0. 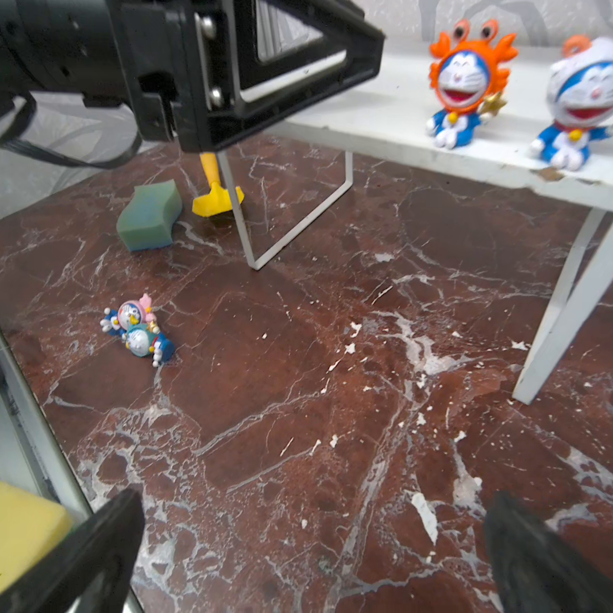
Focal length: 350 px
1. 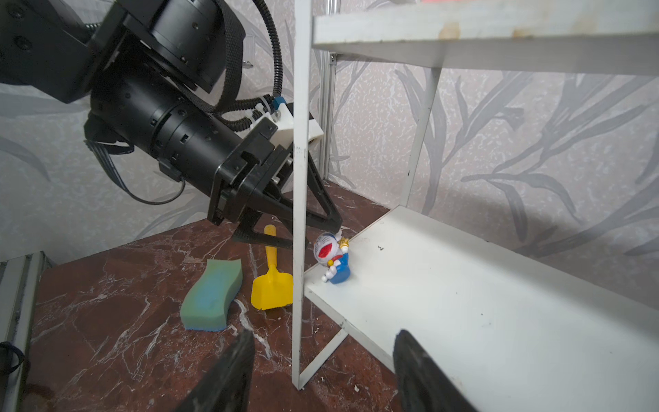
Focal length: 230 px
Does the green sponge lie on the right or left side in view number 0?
Left
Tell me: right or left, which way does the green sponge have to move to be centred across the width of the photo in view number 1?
Right
